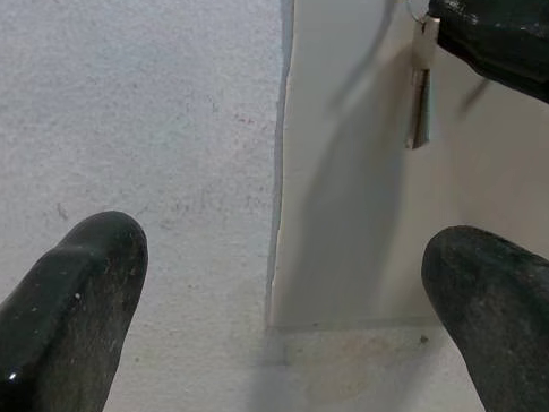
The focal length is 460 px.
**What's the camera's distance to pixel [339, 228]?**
From where the picture was taken, pixel [339, 228] is about 22.3 centimeters away.

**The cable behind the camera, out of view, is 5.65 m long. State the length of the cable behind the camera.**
The cable behind the camera is 5.65 m long.

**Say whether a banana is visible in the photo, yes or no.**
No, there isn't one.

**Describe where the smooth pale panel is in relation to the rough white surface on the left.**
The smooth pale panel is next to the rough white surface, on its right.

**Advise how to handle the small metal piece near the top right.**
Pinch the narrow metal piece gently by its flat sides and lift it slowly so it doesn't slip or snag.

